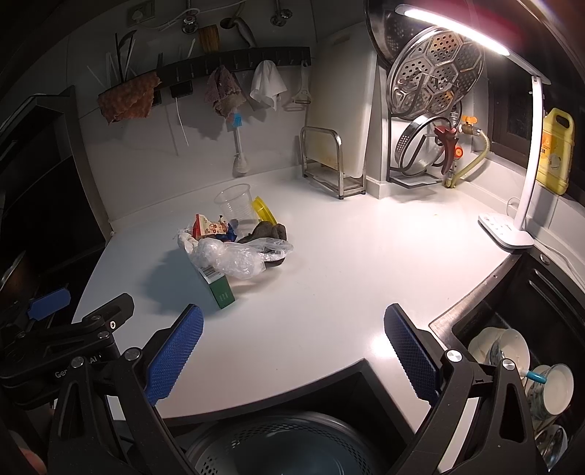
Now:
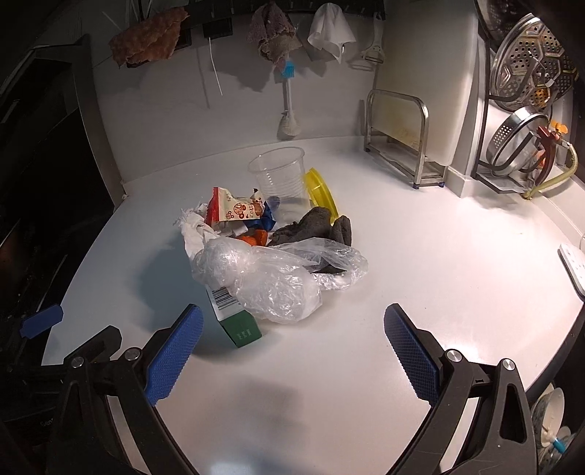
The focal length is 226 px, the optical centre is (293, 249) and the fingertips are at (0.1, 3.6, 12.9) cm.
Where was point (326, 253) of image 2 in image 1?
[267, 244]
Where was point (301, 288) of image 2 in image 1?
[251, 257]
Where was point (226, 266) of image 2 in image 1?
[211, 250]
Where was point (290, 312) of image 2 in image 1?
[246, 269]
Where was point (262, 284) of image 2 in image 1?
[231, 257]
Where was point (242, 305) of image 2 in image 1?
[221, 272]
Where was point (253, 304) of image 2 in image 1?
[227, 268]
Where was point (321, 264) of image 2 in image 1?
[265, 251]
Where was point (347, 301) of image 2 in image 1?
[286, 274]
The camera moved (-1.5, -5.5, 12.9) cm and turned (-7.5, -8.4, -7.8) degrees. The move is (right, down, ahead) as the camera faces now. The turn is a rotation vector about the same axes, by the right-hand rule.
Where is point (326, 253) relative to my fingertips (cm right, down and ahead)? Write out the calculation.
In image 1: (267, 244)
Lens distortion: small
With the camera's turn undone = (267, 244) rotated by (7.5, 8.4, 7.8) degrees = (303, 213)
Parallax in y = 213 − 253 = -40 px
Pixels from centre = 213 − 249 = -36 px
Depth = (focal length × move down − pixels from centre × move ahead) ÷ parallax = (226 × (-5.5) − (-36) × 12.9) ÷ (-40) = (-1243 − (-464.4)) ÷ (-40) = -778.6 ÷ (-40) = 19.5 cm
Right of the camera = (x − centre x) × depth ÷ focal length = (326 − 293) × 19.5 ÷ 226 = 2.8 cm
Down from the camera = (y − centre y) × depth ÷ focal length = (253 − 249) × 19.5 ÷ 226 = 0.3 cm
Offset = (right, down, depth) − fingertips = (2.8, 0.3, 19.5) − (0.1, 3.6, 12.9) = (2.7, -3.3, 6.6) cm
Is that point where the fingertips would close? no
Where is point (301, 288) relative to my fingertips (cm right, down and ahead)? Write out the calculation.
In image 1: (251, 257)
Lens distortion: small
With the camera's turn undone = (251, 257) rotated by (7.5, 8.4, 7.8) degrees = (286, 224)
Parallax in y = 224 − 288 = -64 px
Pixels from centre = 224 − 249 = -25 px
Depth = (focal length × move down − pixels from centre × move ahead) ÷ parallax = (226 × (-5.5) − (-25) × 12.9) ÷ (-64) = (-1243 − (-322.5)) ÷ (-64) = -920.5 ÷ (-64) = 14.4 cm
Right of the camera = (x − centre x) × depth ÷ focal length = (301 − 293) × 14.4 ÷ 226 = 0.5 cm
Down from the camera = (y − centre y) × depth ÷ focal length = (288 − 249) × 14.4 ÷ 226 = 2.5 cm
Offset = (right, down, depth) − fingertips = (0.5, 2.5, 14.4) − (0.1, 3.6, 12.9) = (0.4, -1.1, 1.5) cm
Is that point where the fingertips would close? no
